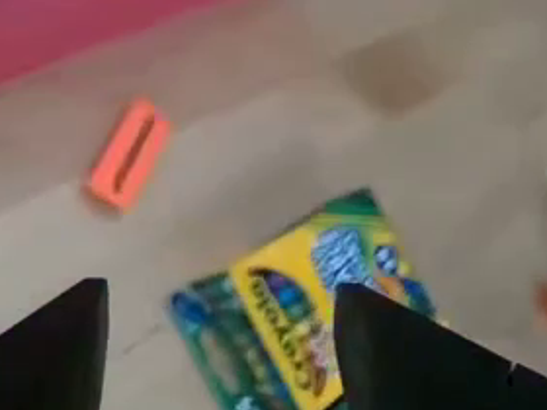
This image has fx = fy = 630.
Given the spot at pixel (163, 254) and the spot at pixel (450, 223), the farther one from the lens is the spot at pixel (450, 223).
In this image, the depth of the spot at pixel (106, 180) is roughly 26.8 centimeters.
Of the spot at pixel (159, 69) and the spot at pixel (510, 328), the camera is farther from the spot at pixel (510, 328).
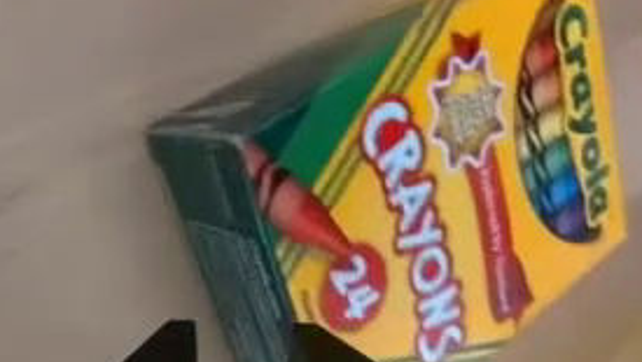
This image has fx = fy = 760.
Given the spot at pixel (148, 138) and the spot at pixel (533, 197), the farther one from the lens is the spot at pixel (533, 197).
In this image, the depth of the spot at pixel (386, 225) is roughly 14.4 centimeters.
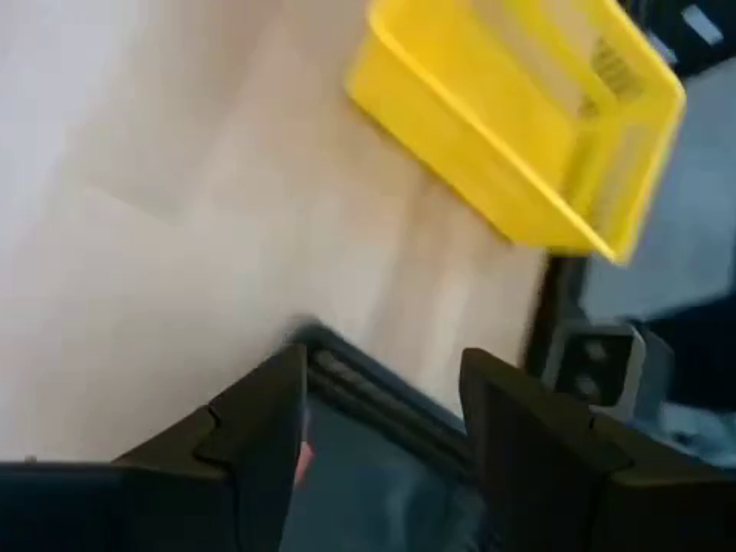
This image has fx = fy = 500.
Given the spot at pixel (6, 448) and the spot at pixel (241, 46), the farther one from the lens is the spot at pixel (241, 46).
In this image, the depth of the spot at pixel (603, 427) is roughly 7.1 centimeters.
